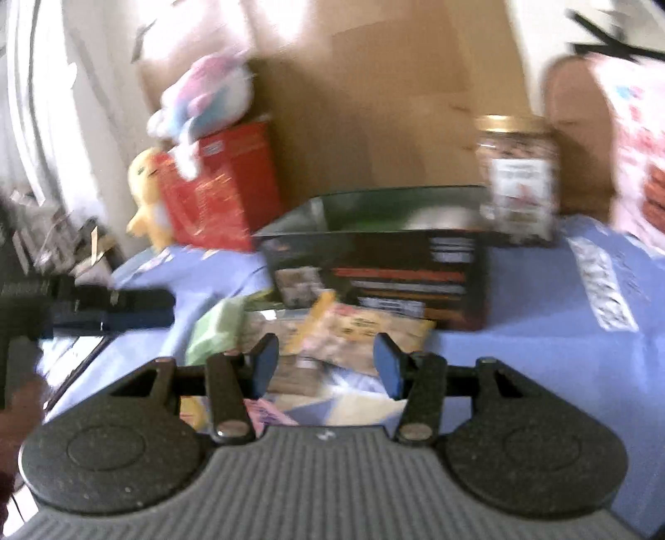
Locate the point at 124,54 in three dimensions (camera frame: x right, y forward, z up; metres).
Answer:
(-0.516, 0.529, 0.548)

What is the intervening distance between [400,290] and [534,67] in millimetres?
351

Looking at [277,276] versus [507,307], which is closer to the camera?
[507,307]

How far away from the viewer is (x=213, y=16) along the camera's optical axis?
0.406 metres

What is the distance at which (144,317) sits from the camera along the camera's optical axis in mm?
174

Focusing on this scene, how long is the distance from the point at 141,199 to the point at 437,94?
56.6cm

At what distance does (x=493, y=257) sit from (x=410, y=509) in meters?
0.320

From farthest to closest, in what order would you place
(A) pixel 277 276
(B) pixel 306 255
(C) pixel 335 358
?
(A) pixel 277 276 > (B) pixel 306 255 > (C) pixel 335 358

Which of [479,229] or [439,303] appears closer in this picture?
[479,229]

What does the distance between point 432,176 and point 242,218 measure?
0.291 metres

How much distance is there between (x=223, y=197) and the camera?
1.474 feet

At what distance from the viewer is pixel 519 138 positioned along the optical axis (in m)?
0.266

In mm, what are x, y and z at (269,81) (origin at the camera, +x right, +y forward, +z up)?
(-93, 447, 310)

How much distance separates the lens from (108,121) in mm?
607

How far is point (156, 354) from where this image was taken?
0.282 m

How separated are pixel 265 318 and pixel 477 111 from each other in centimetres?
36.9

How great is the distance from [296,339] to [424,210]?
18.7cm

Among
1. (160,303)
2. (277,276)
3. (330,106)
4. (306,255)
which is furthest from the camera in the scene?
(330,106)

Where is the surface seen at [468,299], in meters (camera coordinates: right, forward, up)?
(0.102, 0.201, -0.023)

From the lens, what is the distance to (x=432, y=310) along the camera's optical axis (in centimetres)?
22.1

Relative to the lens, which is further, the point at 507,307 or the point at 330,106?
the point at 330,106

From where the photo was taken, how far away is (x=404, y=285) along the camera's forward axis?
22.3 centimetres

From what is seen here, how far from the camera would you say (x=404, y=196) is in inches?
12.43
